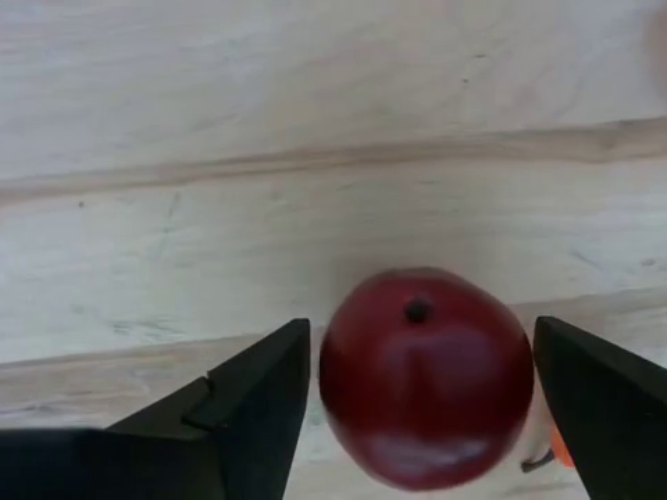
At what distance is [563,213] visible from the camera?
4.51 inches

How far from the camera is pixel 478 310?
0.091 metres

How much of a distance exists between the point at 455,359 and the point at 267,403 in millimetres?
36

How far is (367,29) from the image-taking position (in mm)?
103

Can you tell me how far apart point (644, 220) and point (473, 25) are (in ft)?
0.228

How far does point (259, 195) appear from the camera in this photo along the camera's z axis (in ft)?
0.384

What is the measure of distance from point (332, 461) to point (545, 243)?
0.312ft

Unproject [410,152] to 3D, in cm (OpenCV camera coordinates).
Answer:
(1.9, -2.4, 11.1)

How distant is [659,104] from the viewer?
10.4 cm

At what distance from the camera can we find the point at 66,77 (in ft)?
0.361

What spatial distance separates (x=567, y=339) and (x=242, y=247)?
82mm

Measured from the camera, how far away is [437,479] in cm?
8.9

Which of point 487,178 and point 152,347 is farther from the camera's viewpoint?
point 152,347

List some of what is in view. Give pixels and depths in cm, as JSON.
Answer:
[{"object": "dark red ball", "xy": [427, 375], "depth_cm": 8.6}]

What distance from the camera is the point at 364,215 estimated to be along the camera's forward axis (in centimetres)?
11.7

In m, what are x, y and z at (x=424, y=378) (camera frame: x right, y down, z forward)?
(0.018, 0.025, 0.086)

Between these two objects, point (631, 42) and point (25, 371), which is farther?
point (25, 371)

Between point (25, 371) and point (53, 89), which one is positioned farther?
point (25, 371)
